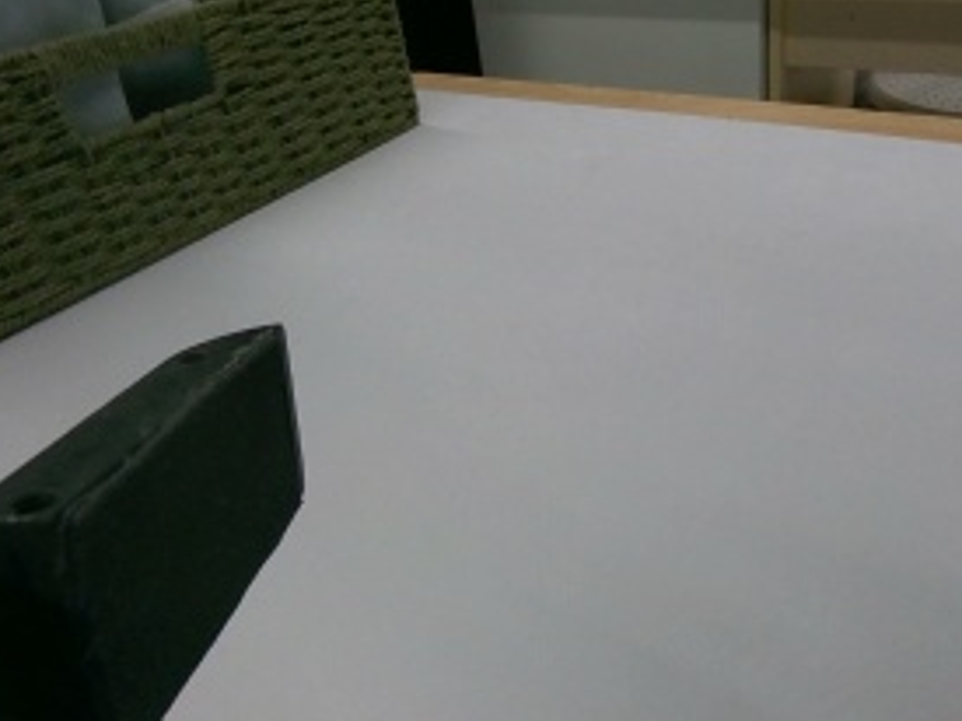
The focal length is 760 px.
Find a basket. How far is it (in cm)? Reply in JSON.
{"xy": [19, 211], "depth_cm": 36.2}
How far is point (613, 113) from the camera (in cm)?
53.7
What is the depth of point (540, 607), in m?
0.209
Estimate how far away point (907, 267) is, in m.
0.332
